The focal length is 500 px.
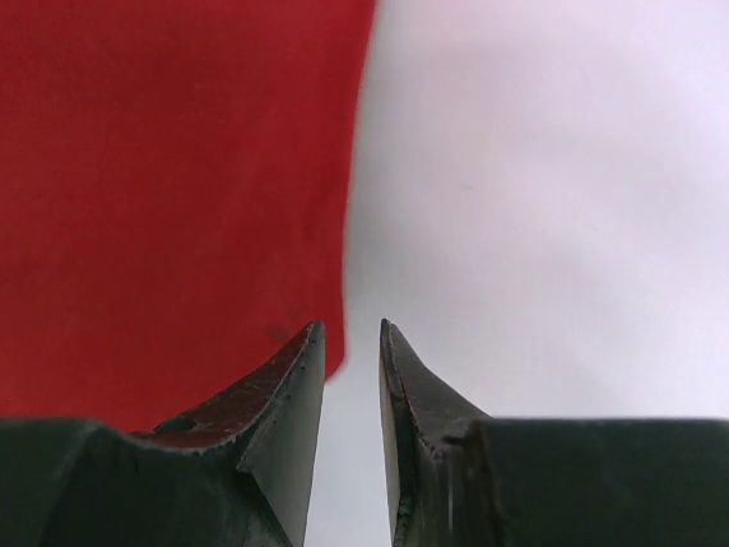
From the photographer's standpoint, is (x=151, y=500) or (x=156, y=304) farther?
(x=156, y=304)

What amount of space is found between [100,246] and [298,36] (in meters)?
0.116

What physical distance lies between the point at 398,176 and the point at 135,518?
0.200 metres

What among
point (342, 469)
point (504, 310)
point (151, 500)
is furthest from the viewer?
point (342, 469)

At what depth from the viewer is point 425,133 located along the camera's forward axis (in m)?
0.220

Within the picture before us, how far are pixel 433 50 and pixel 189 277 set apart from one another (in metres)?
0.139

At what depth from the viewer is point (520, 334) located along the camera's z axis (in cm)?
21.4

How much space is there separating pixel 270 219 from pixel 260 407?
14.0cm

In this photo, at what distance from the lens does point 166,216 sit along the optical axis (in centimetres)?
19.6

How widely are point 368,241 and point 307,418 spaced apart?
12.9 centimetres

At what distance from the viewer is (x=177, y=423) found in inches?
3.03

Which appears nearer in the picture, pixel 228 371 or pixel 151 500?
pixel 151 500

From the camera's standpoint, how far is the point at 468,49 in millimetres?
202

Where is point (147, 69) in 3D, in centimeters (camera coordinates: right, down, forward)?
(-8.1, -7.6, 18.5)

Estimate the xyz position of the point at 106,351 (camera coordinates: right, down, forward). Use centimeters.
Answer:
(-10.0, 3.0, 19.5)

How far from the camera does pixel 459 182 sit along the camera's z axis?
216 mm

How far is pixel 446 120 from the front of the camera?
21.4cm

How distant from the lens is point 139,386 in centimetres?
20.3

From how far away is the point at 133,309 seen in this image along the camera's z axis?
19.7 cm

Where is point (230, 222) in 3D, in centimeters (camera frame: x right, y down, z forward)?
(-5.5, -2.1, 20.7)

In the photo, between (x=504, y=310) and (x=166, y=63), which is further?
(x=504, y=310)

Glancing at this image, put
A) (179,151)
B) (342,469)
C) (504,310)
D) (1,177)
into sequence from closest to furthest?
1. (1,177)
2. (179,151)
3. (504,310)
4. (342,469)

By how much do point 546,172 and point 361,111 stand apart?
0.288ft
